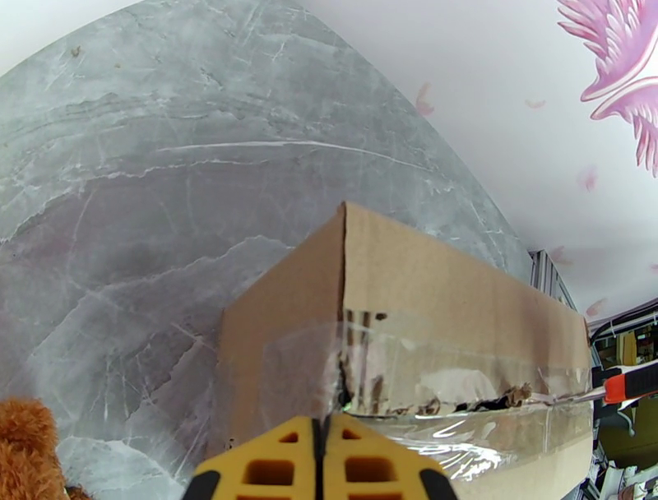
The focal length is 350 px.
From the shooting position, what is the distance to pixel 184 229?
0.24 metres

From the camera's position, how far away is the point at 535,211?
21.68 inches

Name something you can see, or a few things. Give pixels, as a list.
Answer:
- orange cutter (629,382)

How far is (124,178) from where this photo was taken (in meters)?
0.23

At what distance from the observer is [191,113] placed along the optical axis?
27.5 cm

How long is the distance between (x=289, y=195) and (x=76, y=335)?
21.1 cm

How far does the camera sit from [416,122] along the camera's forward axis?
1.512 ft

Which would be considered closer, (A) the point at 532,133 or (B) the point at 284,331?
(B) the point at 284,331

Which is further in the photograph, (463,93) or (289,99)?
(463,93)

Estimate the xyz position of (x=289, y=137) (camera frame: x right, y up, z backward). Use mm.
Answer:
(-30, 117, -325)

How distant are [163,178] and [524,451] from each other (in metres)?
0.29

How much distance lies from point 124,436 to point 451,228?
1.362 ft

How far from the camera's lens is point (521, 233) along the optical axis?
59.7cm

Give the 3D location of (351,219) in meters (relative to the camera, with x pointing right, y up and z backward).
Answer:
(0.010, 0.012, -0.111)

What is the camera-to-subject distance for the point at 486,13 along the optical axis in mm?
364

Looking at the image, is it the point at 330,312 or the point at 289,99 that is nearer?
the point at 330,312

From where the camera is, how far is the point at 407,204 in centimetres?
38.6

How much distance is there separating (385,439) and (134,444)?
0.19m
